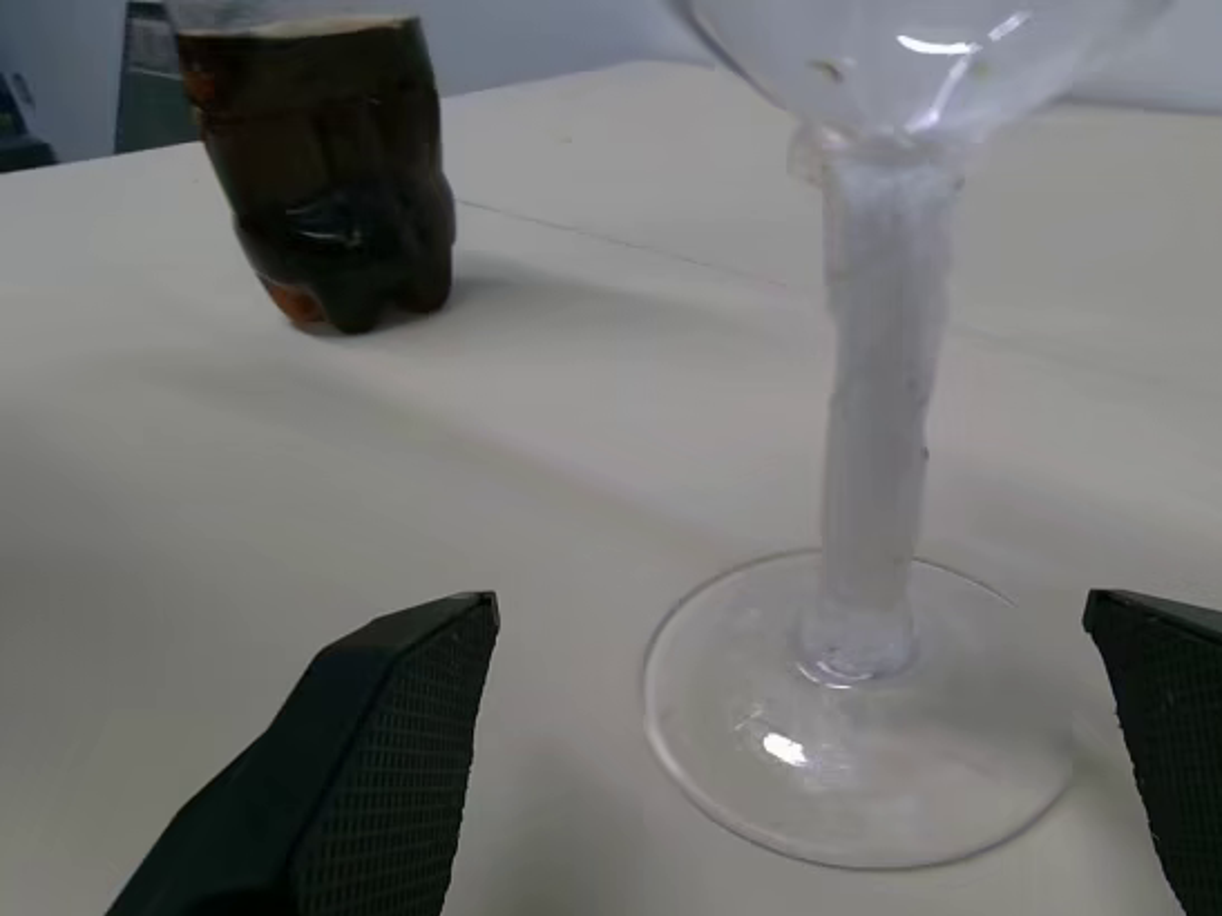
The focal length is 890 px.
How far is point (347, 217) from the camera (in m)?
0.268
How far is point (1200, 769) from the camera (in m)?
0.079
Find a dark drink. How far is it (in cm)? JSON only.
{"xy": [320, 121], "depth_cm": 25.3}
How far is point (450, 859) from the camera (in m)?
0.085
